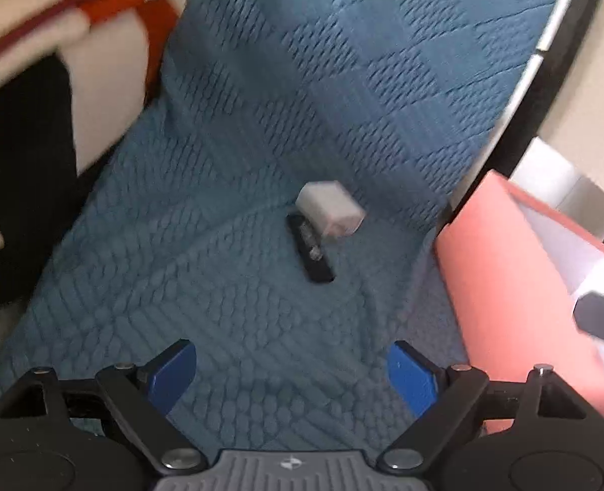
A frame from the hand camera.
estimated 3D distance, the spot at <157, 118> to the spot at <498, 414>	0.364 m
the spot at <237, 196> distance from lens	0.378 m
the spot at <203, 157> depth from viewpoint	0.381 m
